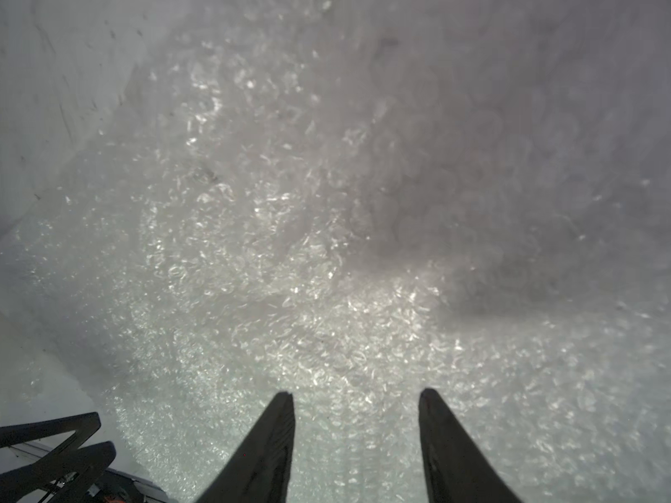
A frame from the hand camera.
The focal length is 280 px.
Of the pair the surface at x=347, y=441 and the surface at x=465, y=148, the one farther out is the surface at x=347, y=441.
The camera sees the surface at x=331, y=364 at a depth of 158 mm.
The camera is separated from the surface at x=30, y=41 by 147 mm.
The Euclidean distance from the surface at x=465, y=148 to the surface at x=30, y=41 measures 210 mm.
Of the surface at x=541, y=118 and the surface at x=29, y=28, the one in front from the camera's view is the surface at x=541, y=118.
